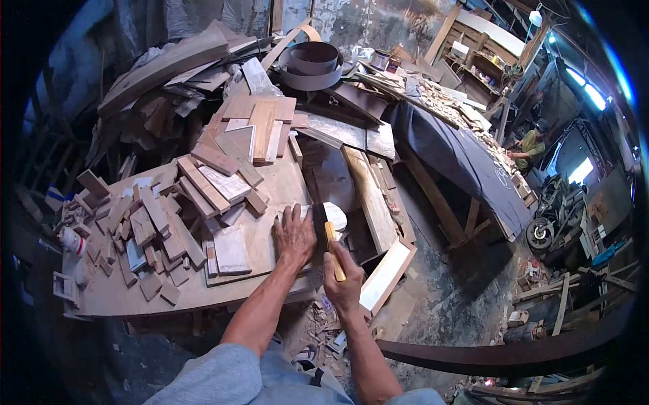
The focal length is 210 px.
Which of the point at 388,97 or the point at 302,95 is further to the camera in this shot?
the point at 388,97

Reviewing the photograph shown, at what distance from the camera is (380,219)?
1.420 meters

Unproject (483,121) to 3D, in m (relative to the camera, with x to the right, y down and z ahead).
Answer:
(2.106, -1.199, 2.086)

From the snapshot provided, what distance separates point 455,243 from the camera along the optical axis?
1.547m

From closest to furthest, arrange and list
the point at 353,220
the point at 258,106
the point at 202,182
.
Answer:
the point at 202,182, the point at 258,106, the point at 353,220

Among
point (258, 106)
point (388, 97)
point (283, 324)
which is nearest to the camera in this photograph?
point (258, 106)

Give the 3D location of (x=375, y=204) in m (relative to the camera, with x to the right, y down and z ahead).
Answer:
(0.330, -0.037, 1.475)

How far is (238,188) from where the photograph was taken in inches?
19.56

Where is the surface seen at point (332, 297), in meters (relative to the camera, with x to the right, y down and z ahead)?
(0.006, 0.164, 0.361)

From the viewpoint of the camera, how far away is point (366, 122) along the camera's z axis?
122.7 centimetres

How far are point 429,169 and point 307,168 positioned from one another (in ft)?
3.354

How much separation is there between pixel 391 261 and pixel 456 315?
98.6 cm

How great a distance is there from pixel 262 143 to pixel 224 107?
31.3cm

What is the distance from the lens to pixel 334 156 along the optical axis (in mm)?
1413

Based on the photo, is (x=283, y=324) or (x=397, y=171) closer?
(x=283, y=324)

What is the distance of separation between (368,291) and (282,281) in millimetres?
836

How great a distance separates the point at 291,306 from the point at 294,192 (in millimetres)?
981

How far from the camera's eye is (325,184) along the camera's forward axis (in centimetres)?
126.6

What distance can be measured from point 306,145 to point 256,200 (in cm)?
99.7

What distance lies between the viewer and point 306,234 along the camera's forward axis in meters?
0.482

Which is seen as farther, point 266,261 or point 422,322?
point 422,322

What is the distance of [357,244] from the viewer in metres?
1.572

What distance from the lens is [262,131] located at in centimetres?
67.2
